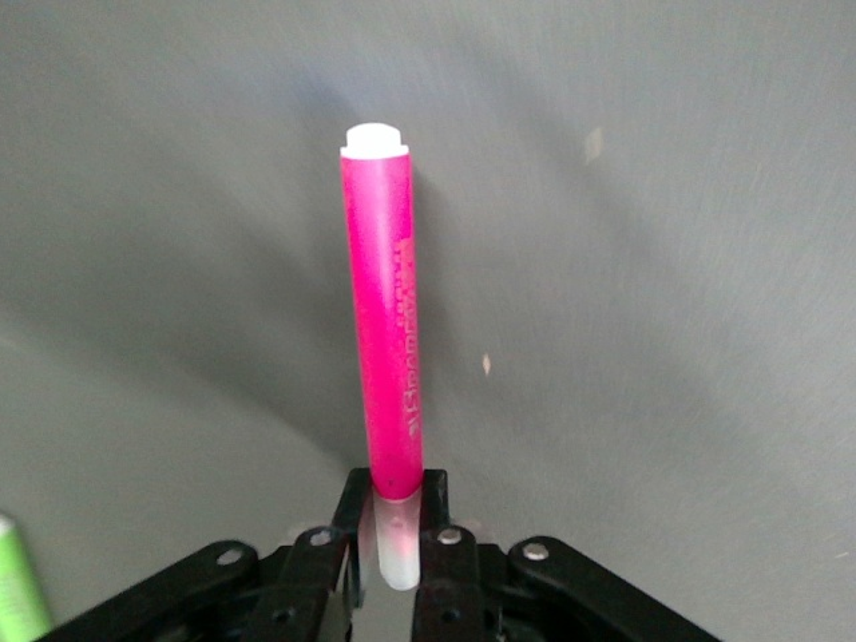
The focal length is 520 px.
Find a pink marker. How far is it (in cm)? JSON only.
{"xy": [376, 159], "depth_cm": 10.6}
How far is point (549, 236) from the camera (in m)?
0.150
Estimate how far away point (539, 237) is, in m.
0.150
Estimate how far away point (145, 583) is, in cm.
10.3
